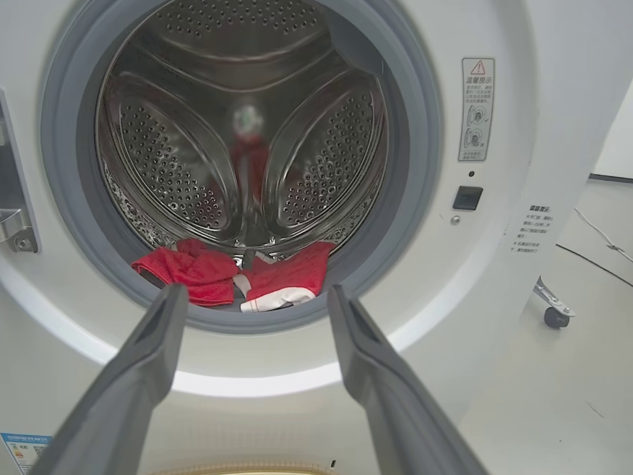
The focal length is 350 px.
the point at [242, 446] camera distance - 39.8 centimeters.
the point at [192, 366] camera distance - 36.2 centimeters.
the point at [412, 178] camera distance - 31.0 centimeters.
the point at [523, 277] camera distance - 36.0 centimeters.
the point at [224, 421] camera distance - 40.2 centimeters.
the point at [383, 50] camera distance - 27.1 centimeters.
